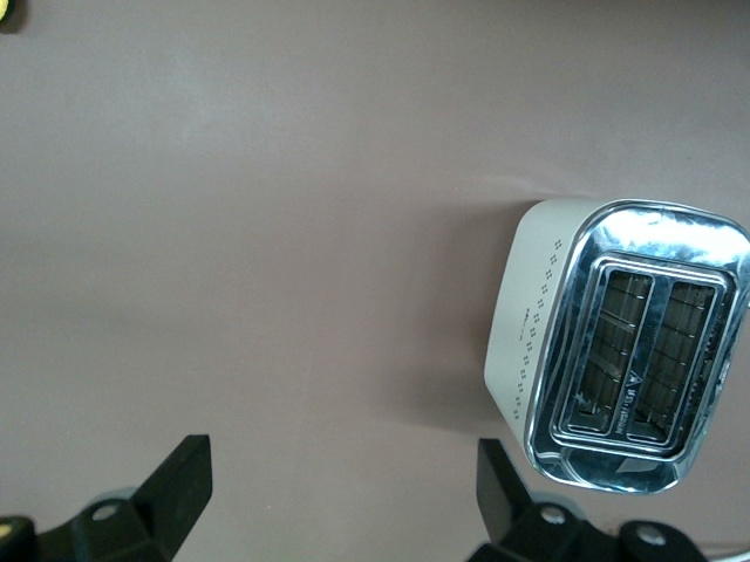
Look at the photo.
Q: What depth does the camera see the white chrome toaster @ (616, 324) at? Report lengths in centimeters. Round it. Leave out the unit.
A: 38
